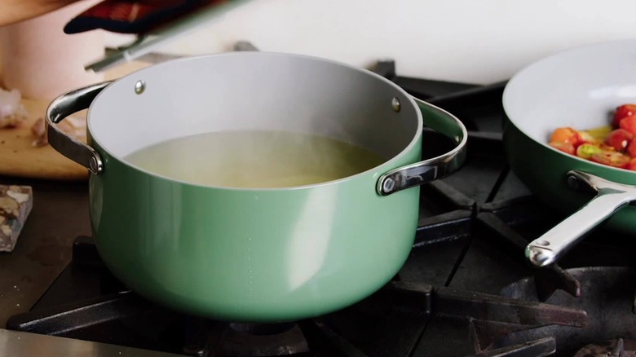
Input: For the log: distance between the pot rim located at (x=375, y=169) and the mint green saucepan located at (x=268, y=222), in cm?
Output: The distance is about 9.7 centimeters.
Input: Length of the straight line joining pixel (x=582, y=3) and pixel (x=191, y=251), in cm?
Output: Around 67.9 centimeters.
Input: More than 50 centimeters between the camera and the mint green saucepan located at (x=268, y=222)? (Y/N)
Output: Y
Input: Tell me the distance from the viewpoint to the pot rim located at (x=375, y=169). Measure in cm.
Output: Looks like 96.2 centimeters.
Input: Is distance camera to pixel (x=582, y=3) smaller than 200 centimeters? (Y/N)
Output: Y
Input: Would you say pixel (x=191, y=251) lies more than 60 centimeters from where the camera is? (Y/N)
Output: Y
Input: Which one is less deep in the scene, pixel (x=4, y=123) or pixel (x=217, y=200)?
Output: That would be pixel (x=217, y=200).
